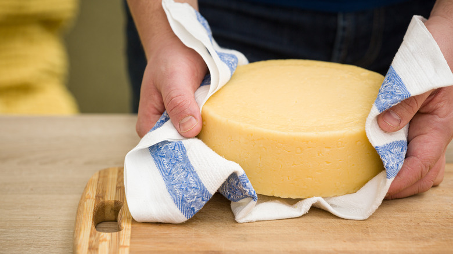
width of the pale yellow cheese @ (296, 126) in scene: 20.2 centimeters.
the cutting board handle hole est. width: 3.5 centimeters.
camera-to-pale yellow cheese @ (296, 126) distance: 81.9 centimeters.
